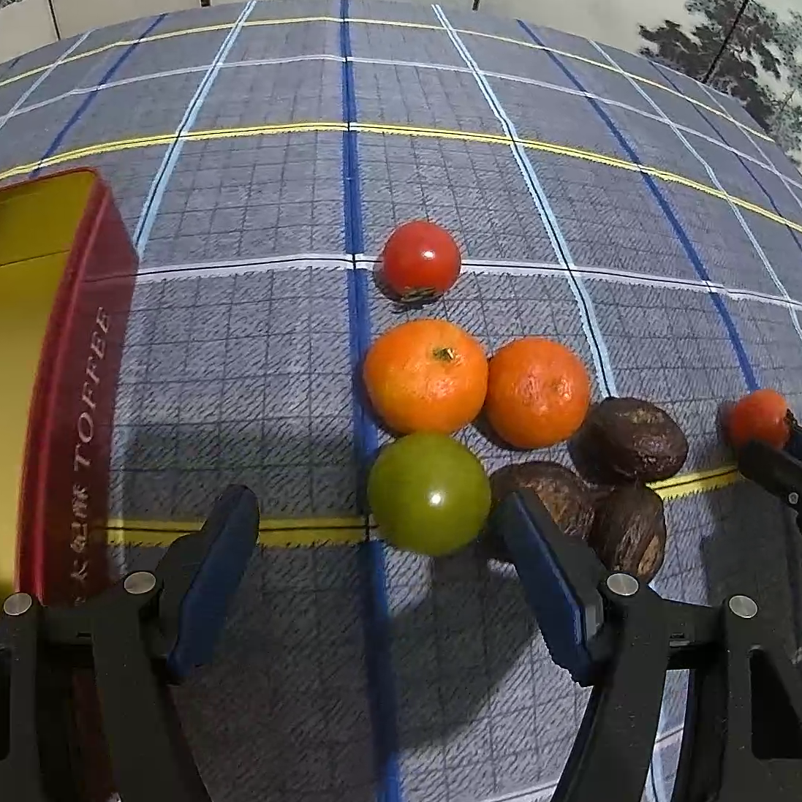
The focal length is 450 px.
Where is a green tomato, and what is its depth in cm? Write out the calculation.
Location: (428, 485)
Edge pixels: (375, 519), (483, 468)
Size in the image = √((483 - 375)² + (519 - 468)²) = 119 px
Actual size ≈ 3.3 cm
Distance from the camera = focal length · actual size / size in the image = 450 · 3.3 / 119 = 12.5 cm
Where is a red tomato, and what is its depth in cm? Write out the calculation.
Location: (420, 261)
Edge pixels: (385, 285), (451, 237)
Size in the image = √((451 - 385)² + (285 - 237)²) = 82 px
Actual size ≈ 3.2 cm
Distance from the camera = focal length · actual size / size in the image = 450 · 3.2 / 82 = 17.6 cm
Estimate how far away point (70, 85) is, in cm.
26.3
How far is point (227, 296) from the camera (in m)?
0.174
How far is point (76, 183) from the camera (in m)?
0.141
